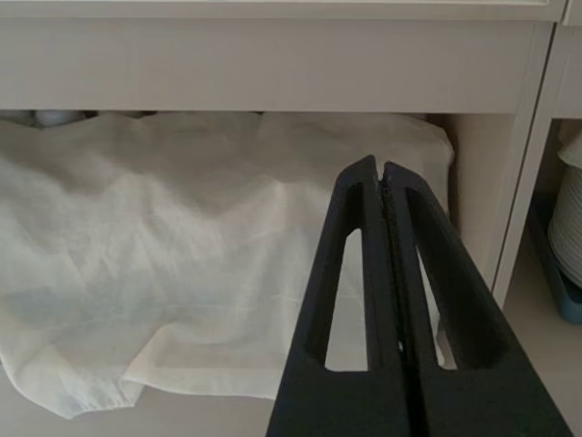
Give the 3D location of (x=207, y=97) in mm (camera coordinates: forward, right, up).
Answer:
(567, -73, 109)

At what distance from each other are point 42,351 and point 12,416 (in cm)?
14.9

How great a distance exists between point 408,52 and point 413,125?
1.056 feet

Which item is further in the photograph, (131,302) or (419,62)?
(131,302)

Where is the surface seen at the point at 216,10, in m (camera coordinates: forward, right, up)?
(0.510, -0.059, 0.170)

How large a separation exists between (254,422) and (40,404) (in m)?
0.287

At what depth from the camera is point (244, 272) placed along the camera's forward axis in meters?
0.803

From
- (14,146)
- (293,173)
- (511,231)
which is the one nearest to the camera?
(511,231)

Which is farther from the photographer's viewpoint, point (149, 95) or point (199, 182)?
point (199, 182)

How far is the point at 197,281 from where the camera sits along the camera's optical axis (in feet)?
2.703

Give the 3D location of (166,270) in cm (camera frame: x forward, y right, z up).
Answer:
(82.6, -15.8, -6.7)

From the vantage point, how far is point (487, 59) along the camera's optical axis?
523 millimetres

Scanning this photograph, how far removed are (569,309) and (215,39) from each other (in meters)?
0.622

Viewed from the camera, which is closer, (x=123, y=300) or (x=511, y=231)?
(x=511, y=231)

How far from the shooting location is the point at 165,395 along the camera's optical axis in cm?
86.2

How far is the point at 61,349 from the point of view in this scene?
0.853 m

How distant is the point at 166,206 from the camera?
0.791 meters

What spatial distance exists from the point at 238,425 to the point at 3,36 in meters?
0.605

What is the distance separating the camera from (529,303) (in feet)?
2.914

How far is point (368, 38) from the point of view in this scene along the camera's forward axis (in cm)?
51.7

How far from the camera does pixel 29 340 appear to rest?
0.848m

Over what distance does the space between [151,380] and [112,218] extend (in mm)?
217

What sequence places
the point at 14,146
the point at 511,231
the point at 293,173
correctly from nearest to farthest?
the point at 511,231 → the point at 293,173 → the point at 14,146
